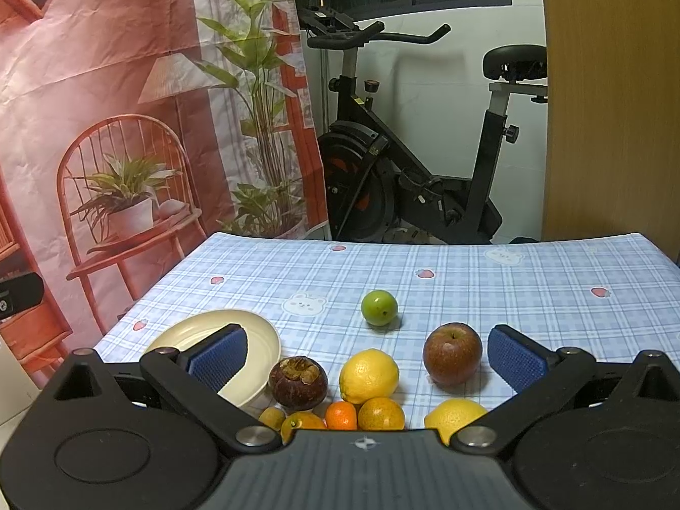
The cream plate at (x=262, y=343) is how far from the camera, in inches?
The camera is 18.0 in from the cream plate at (x=262, y=343).

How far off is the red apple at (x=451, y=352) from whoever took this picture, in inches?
Estimated at 14.2 in.

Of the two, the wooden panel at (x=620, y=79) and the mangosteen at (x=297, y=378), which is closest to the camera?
The mangosteen, it seems.

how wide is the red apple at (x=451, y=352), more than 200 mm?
No.

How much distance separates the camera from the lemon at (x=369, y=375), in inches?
It's roughly 13.7 in from the lens.

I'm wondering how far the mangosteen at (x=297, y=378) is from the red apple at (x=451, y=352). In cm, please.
15.4 cm or so.

